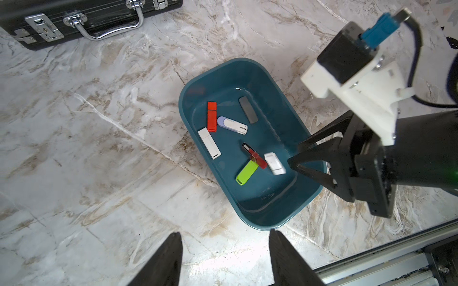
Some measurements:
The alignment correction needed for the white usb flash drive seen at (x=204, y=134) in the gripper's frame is 40 mm to the left and 24 mm down.
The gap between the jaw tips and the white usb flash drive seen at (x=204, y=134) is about 211 mm.
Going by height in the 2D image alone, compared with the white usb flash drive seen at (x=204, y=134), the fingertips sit lower.
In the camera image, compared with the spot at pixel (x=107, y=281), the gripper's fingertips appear higher.
